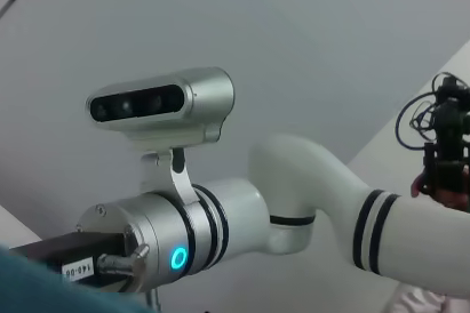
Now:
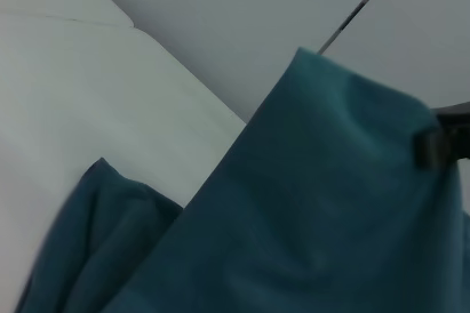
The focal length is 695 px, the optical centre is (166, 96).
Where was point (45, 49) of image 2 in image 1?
out of view
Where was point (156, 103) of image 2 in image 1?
out of view
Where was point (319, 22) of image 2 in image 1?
out of view
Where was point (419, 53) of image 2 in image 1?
[97, 33]
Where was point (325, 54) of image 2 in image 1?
out of view
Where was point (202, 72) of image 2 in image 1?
out of view
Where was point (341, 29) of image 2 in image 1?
[9, 3]
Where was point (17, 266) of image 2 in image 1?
out of view
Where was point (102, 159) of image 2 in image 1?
out of view
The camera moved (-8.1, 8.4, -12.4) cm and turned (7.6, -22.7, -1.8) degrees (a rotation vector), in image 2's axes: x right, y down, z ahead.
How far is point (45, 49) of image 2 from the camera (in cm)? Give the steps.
Match in image 1: out of view, so can't triangulate
Estimated depth ≈ 64.1 cm
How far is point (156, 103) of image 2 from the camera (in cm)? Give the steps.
Match in image 1: out of view, so can't triangulate
Estimated depth ≈ 71.8 cm
